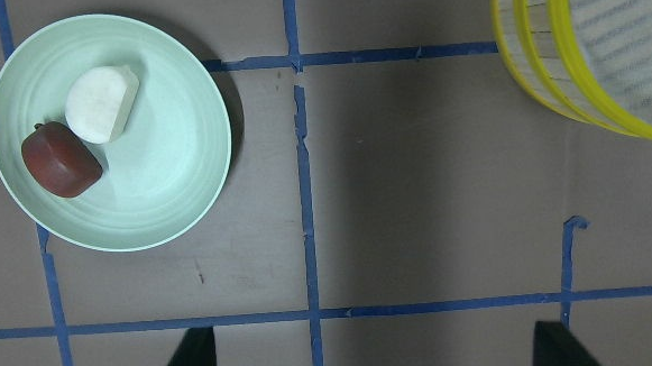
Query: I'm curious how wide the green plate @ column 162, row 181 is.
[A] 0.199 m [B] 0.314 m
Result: A
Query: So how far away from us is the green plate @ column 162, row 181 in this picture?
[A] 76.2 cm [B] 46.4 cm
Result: B
